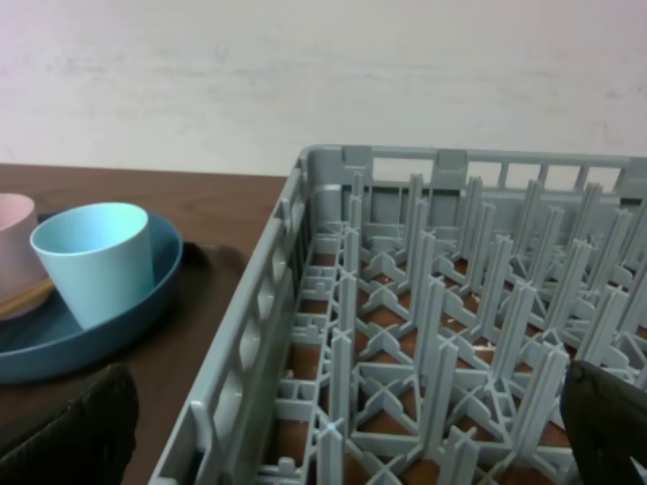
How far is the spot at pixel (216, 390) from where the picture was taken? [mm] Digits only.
184
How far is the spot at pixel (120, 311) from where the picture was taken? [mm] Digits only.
323
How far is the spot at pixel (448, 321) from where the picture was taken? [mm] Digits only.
357
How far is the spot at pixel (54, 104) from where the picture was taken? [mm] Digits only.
614
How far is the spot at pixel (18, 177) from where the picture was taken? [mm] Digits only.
630
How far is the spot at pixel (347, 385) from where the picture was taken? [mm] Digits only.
247
